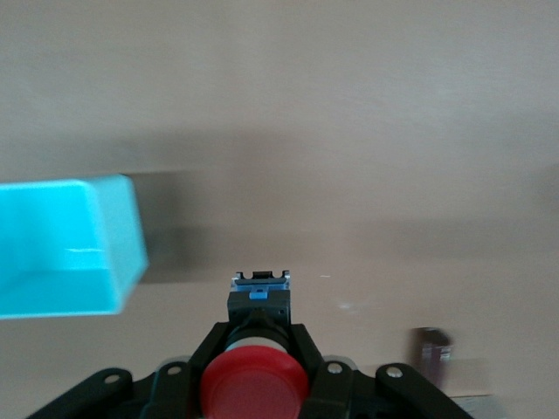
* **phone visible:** No
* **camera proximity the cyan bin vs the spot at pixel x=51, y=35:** The spot at pixel x=51, y=35
